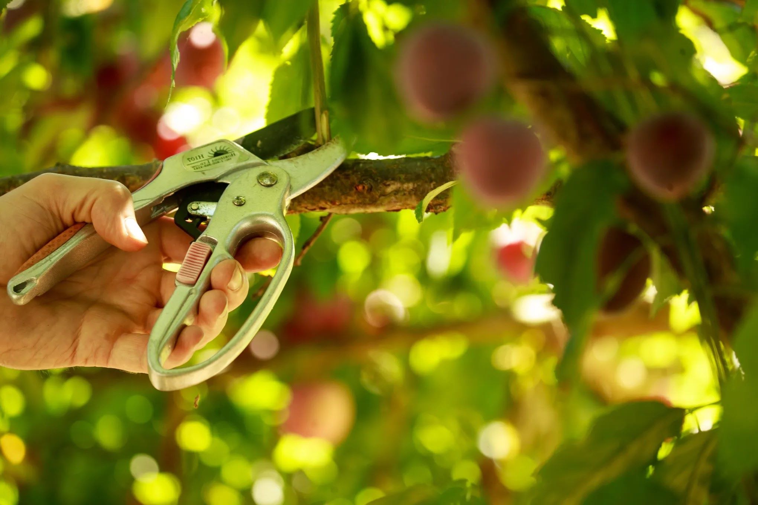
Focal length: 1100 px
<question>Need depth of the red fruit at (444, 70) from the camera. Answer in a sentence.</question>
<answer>The red fruit at (444, 70) sits about 22.8 inches away.</answer>
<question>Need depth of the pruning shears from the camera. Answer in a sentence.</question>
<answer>The pruning shears sit about 22.4 inches away.</answer>
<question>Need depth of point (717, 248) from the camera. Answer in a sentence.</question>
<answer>Point (717, 248) sits about 21.0 inches away.</answer>
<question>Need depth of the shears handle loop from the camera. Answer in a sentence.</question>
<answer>The shears handle loop sits about 22.0 inches away.</answer>
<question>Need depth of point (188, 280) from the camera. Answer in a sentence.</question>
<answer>Point (188, 280) sits about 21.1 inches away.</answer>
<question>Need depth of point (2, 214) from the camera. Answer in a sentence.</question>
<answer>Point (2, 214) sits about 23.8 inches away.</answer>
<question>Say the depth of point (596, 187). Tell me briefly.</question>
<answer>Estimated at 19.8 inches.</answer>
